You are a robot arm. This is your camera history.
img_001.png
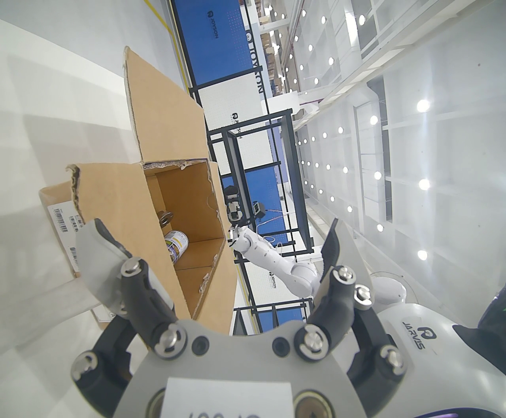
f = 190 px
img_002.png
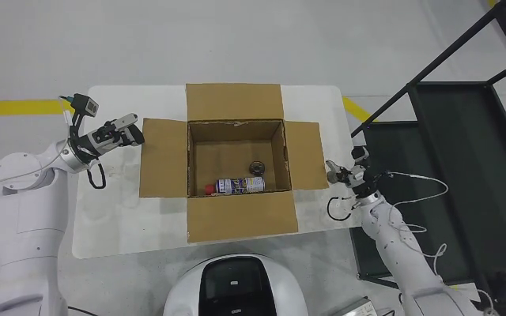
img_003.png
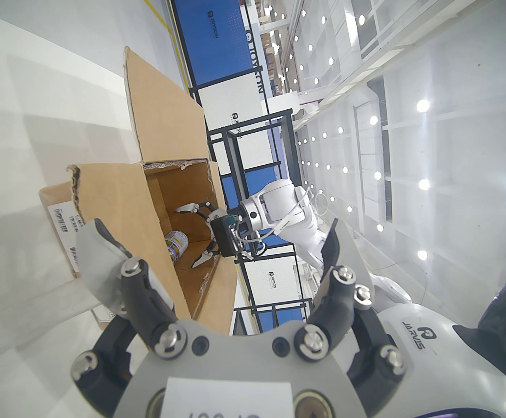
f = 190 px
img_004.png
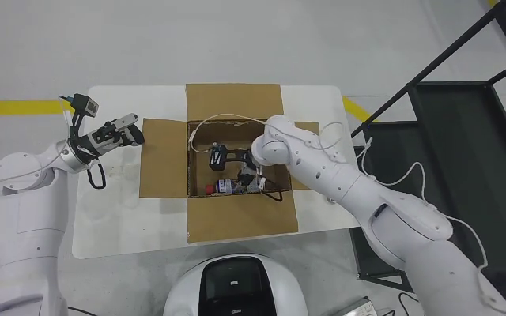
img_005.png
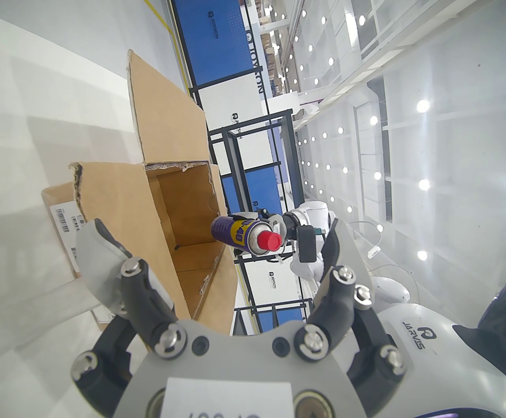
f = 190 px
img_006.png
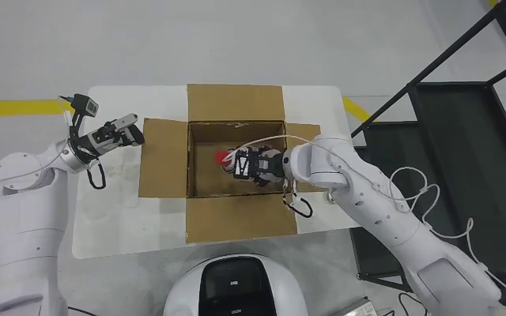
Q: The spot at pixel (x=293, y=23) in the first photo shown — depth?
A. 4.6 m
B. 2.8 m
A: A
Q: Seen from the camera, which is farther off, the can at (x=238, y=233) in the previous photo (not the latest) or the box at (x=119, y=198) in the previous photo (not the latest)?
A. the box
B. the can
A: B
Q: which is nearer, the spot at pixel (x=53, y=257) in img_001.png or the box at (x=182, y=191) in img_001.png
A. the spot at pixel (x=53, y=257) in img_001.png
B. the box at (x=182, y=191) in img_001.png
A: A
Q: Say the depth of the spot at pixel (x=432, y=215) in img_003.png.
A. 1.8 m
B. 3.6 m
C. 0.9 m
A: B
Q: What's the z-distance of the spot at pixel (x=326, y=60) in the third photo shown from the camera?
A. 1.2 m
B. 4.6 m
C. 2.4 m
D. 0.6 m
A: B
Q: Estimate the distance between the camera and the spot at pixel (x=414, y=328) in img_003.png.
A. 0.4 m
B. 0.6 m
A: A
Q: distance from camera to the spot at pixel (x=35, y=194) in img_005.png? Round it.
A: 0.2 m
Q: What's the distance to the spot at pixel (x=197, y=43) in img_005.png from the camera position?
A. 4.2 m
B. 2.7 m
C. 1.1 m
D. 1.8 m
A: B
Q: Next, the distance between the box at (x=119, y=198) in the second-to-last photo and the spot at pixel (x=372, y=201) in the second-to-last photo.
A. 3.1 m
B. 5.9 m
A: B
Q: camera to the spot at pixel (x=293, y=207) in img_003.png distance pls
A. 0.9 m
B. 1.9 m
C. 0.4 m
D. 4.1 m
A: C
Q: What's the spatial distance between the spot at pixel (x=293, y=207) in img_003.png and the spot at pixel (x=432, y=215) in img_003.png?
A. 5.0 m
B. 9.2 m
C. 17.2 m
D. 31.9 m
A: A
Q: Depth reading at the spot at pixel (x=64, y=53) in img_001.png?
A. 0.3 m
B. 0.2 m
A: A
